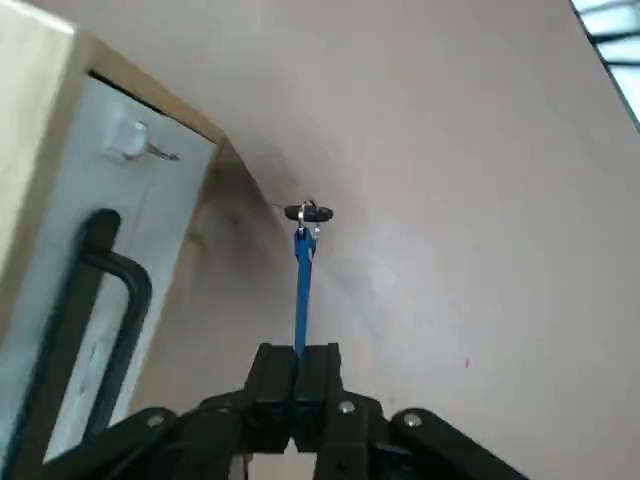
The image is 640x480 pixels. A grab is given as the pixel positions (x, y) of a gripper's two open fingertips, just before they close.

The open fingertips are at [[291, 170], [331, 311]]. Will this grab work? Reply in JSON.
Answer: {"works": true}

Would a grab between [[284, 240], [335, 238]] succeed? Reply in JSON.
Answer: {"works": true}

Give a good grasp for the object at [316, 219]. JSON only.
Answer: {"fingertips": [[279, 249], [341, 235]]}

